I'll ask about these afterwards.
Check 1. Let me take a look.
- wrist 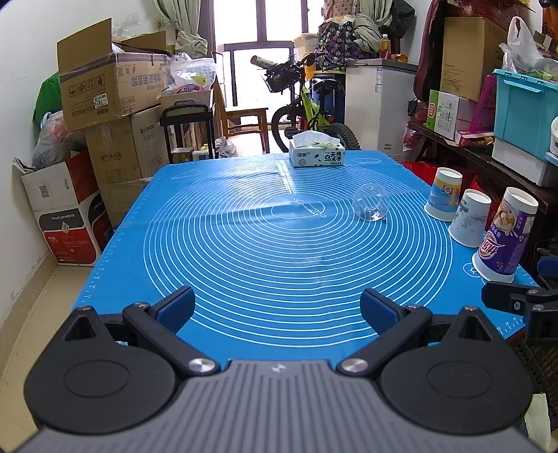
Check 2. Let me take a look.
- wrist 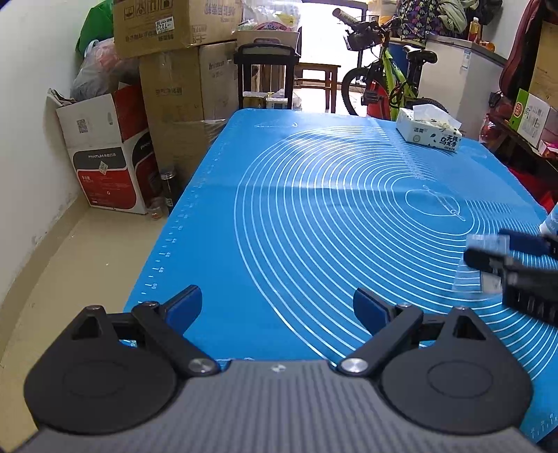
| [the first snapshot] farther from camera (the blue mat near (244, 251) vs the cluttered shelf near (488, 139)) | the cluttered shelf |
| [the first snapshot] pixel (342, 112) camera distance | 196.9 cm |
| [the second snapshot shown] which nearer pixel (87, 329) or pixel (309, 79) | pixel (87, 329) |
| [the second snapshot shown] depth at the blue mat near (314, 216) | 29.0 cm |
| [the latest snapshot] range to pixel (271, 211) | 29.4 cm |
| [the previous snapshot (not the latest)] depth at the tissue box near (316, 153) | 62.0 cm |
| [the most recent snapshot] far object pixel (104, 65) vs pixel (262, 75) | pixel (262, 75) |
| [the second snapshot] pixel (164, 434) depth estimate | 3.5 cm |
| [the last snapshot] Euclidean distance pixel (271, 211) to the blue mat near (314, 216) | 4.9 cm |
